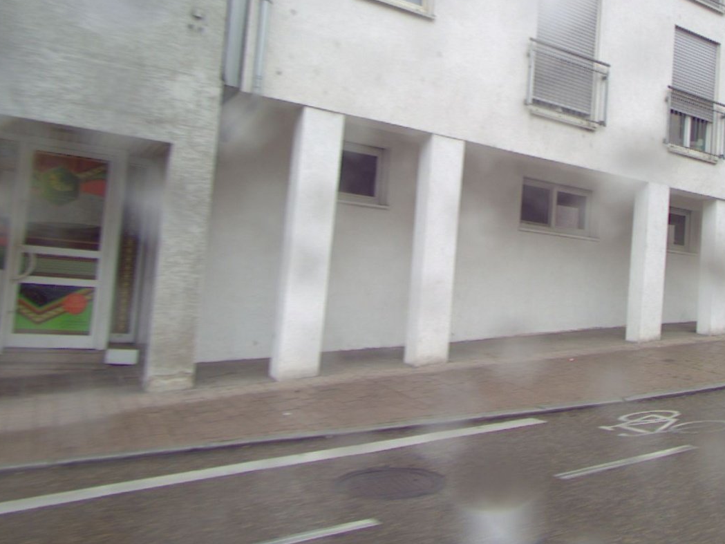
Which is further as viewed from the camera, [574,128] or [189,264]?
[574,128]

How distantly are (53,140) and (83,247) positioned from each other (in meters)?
1.36

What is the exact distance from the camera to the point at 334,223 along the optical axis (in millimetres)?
10401

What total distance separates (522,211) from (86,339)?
287 inches

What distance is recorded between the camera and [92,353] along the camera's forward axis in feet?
30.9

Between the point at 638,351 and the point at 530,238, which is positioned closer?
the point at 638,351

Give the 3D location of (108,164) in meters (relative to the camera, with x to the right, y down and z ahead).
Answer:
(-3.31, -1.38, 9.45)

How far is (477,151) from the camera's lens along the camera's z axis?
11.5 meters

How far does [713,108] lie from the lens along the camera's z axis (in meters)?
11.9

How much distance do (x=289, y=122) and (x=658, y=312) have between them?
9.04 m

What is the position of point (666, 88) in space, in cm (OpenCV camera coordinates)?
(527, -305, 1112)

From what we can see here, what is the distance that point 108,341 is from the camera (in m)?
9.45

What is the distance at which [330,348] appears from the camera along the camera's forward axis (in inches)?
408

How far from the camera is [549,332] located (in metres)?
12.0

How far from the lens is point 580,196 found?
42.5 ft

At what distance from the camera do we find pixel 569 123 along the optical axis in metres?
10.3

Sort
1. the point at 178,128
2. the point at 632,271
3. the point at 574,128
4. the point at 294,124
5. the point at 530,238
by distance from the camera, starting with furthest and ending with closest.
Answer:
the point at 530,238 > the point at 632,271 > the point at 574,128 > the point at 294,124 > the point at 178,128

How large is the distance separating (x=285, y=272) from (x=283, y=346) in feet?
2.84

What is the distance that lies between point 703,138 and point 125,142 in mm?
9844

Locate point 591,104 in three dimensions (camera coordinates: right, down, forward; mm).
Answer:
(3712, -2611, 10529)

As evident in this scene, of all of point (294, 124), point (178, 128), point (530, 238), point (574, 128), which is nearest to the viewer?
point (178, 128)

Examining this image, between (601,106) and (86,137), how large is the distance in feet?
24.9

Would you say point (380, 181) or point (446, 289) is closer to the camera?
point (446, 289)
